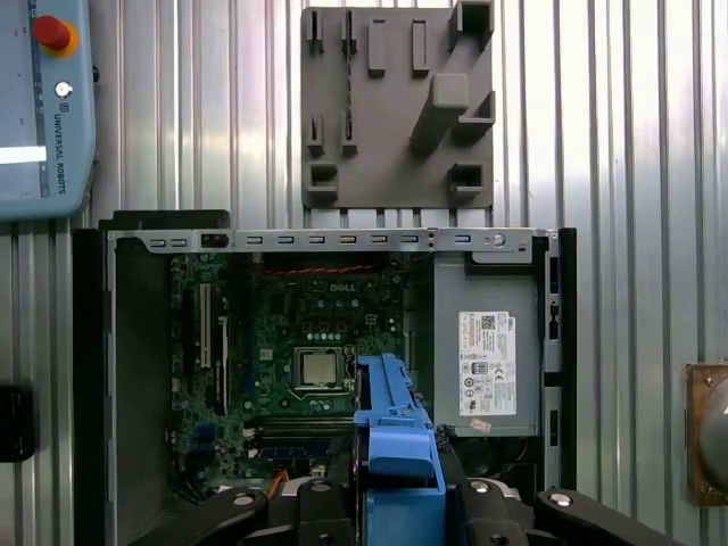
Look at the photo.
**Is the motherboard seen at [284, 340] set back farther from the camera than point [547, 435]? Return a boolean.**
true

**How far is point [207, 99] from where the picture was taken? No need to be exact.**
49 centimeters

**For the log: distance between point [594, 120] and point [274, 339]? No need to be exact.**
42 centimeters

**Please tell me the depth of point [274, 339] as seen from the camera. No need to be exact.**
47 centimeters

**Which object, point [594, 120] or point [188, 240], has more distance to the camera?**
point [594, 120]

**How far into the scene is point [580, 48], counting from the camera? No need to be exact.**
50 centimeters

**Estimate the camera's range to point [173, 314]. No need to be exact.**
47 centimeters

